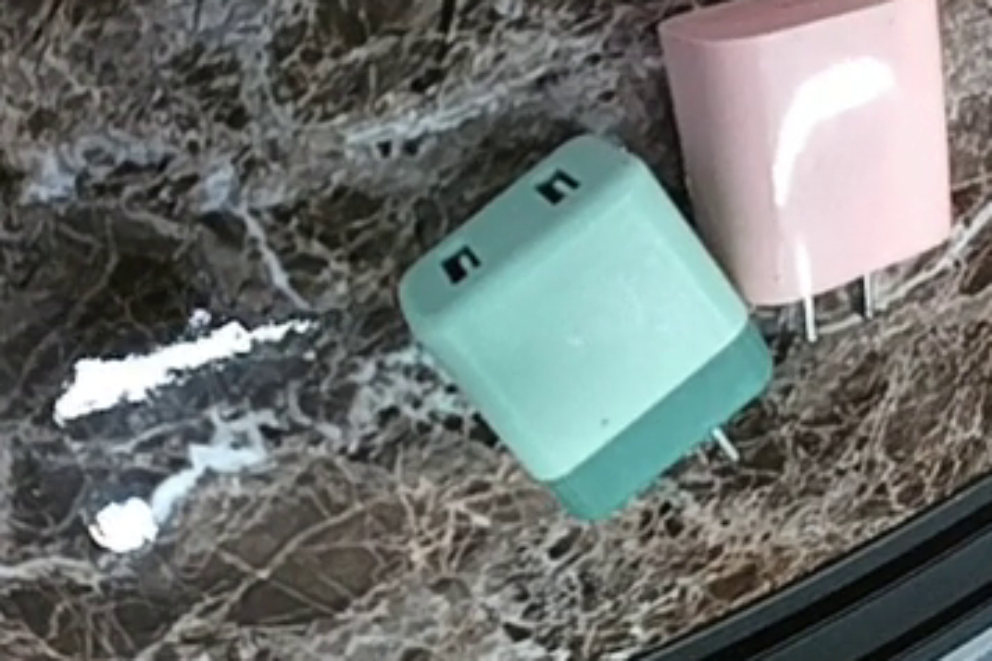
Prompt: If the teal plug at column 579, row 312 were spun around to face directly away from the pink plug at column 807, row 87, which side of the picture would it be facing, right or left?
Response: Left.

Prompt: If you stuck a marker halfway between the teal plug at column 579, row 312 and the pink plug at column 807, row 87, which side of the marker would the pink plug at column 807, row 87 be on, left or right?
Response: Right.

